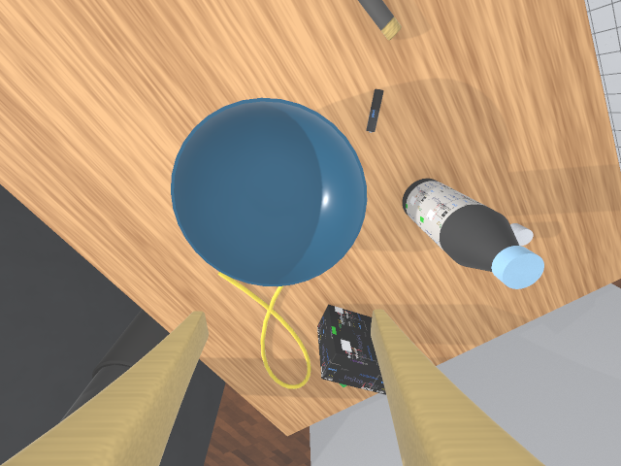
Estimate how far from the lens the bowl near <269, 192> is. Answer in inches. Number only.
14.2
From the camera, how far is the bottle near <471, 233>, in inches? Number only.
9.5
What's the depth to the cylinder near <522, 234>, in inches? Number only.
14.9
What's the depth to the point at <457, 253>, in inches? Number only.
10.0
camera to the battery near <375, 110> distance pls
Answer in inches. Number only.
12.7
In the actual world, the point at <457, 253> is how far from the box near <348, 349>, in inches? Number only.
7.3
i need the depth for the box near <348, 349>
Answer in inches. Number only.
14.2
